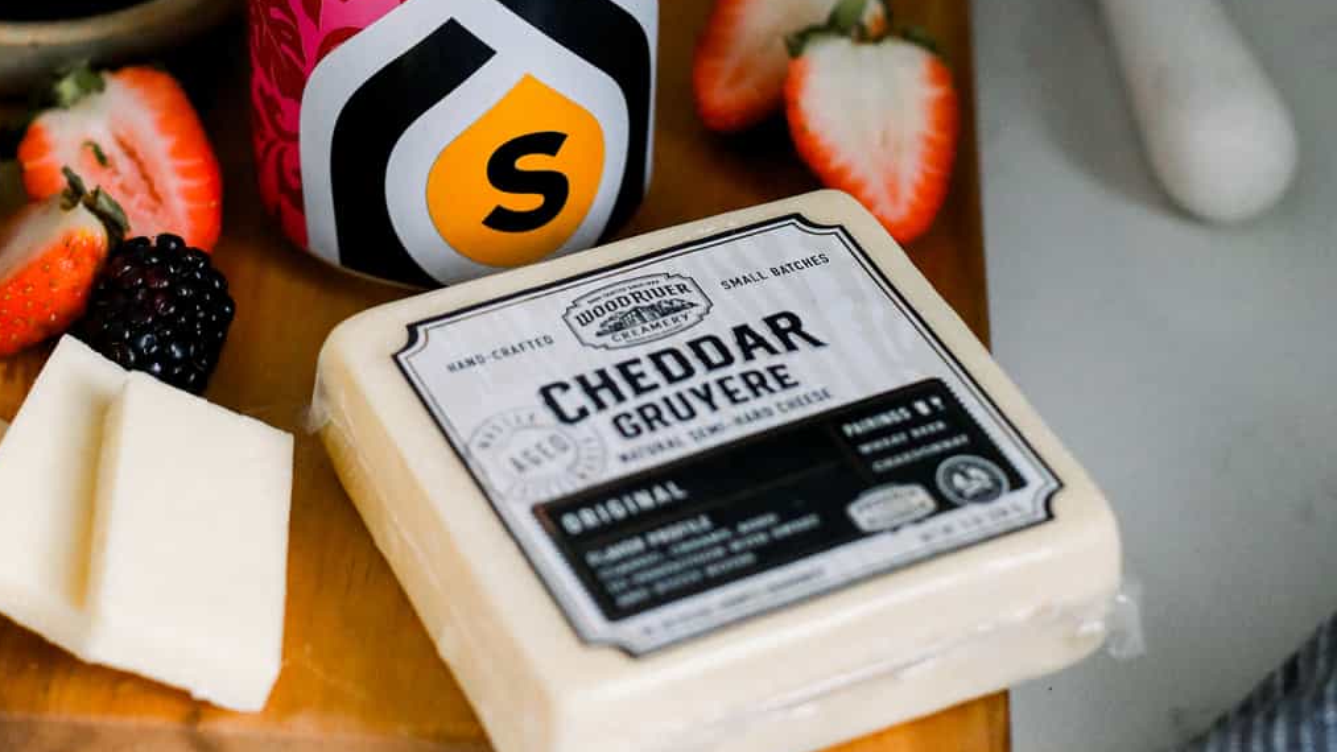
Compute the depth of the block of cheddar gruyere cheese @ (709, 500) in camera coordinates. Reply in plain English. It's about 57.1cm away.
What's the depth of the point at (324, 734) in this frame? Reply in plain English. It's roughly 57.5cm from the lens.
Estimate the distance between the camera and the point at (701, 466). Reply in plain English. Maybe 57.6cm.
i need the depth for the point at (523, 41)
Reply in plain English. The camera is 61.6cm from the point at (523, 41).
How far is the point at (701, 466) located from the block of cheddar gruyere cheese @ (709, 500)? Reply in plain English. Approximately 0.7cm.
